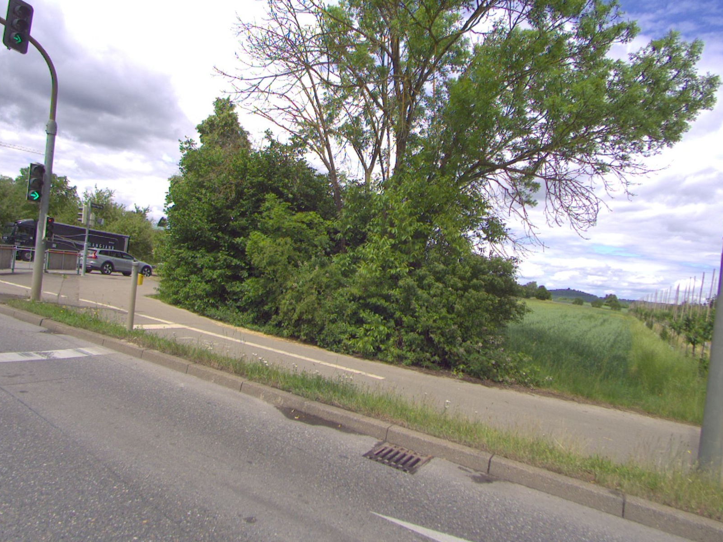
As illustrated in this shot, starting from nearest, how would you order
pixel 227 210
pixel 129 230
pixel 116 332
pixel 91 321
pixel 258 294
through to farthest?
pixel 116 332 < pixel 91 321 < pixel 258 294 < pixel 227 210 < pixel 129 230

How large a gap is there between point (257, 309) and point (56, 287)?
7936mm

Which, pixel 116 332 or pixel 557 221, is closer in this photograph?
pixel 116 332

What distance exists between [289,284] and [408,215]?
3456mm

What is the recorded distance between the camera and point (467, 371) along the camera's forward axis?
1051 cm

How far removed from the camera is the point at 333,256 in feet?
44.6

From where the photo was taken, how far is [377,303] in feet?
35.9

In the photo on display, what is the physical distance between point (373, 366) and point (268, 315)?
4.53 metres

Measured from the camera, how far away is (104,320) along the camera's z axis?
8515 millimetres

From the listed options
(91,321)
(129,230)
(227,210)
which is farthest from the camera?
(129,230)

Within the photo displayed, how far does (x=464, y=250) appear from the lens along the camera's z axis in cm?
1089

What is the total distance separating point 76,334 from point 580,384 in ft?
34.3

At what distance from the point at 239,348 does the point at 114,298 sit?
25.4ft

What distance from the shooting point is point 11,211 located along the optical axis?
130 ft

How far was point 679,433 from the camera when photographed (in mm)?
8165

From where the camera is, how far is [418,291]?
1072 centimetres

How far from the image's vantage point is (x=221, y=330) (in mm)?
11133

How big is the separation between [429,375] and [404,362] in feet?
3.97

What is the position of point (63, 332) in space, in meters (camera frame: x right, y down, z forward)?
(-5.19, 1.03, 7.46)

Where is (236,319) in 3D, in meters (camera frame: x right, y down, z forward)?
(-3.68, 1.36, 12.83)

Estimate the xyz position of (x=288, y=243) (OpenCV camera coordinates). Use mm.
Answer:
(-1867, -691, 11396)

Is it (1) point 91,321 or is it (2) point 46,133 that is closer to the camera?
(1) point 91,321

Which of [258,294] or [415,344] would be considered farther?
[258,294]
